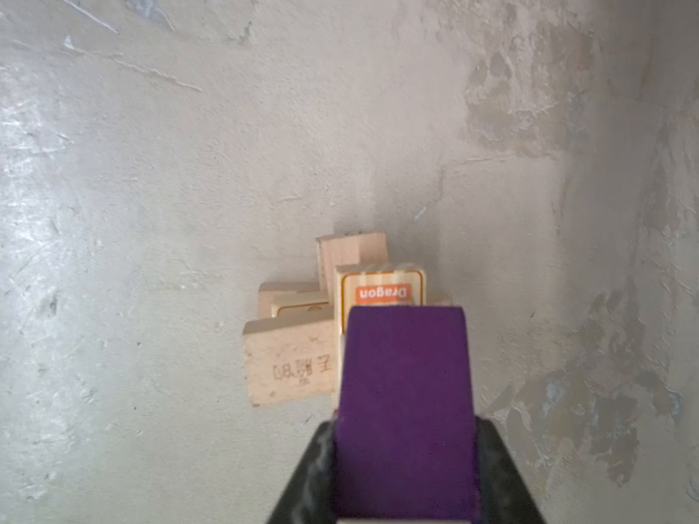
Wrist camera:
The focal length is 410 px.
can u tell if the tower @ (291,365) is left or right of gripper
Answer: left
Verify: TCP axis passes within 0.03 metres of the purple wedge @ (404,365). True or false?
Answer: True.
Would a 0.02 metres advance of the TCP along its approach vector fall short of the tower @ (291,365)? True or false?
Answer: True.
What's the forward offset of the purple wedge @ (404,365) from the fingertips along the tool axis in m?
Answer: 0.007
